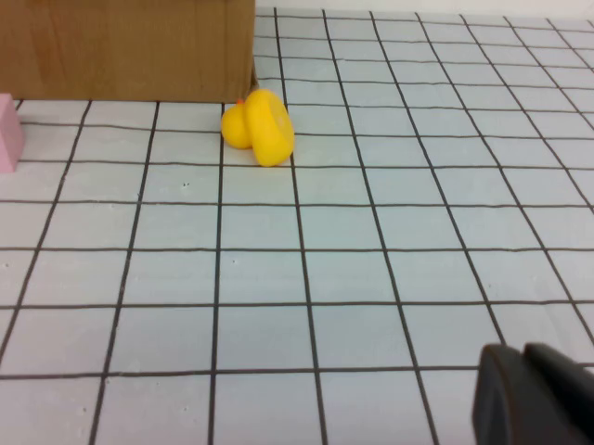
- the yellow rubber duck aperture needed: 4.9 centimeters.
- the yellow rubber duck depth value: 34.9 centimeters.
